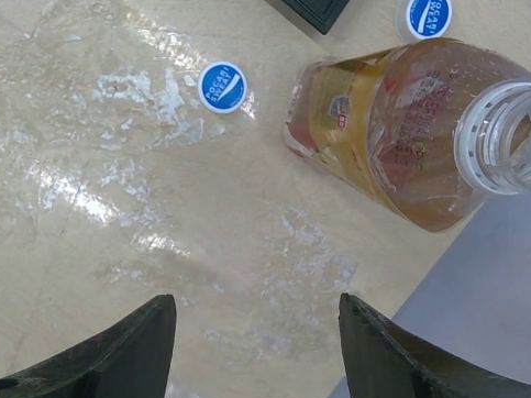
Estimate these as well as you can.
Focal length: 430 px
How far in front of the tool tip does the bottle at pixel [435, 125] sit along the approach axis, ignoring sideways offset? 3.1cm
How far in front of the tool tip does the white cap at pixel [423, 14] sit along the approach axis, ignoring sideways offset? 18.8cm
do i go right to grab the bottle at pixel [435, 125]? yes
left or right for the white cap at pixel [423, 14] right
